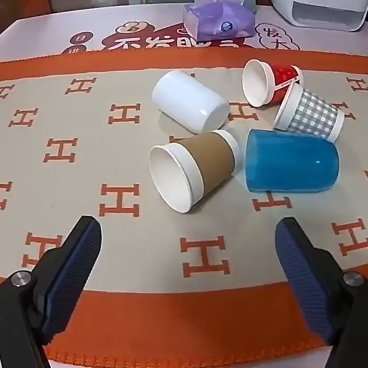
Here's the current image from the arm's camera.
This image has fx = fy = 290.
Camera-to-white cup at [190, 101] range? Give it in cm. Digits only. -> 37.8
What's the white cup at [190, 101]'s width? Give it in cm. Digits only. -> 6.1
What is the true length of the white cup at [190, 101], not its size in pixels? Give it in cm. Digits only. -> 10.7
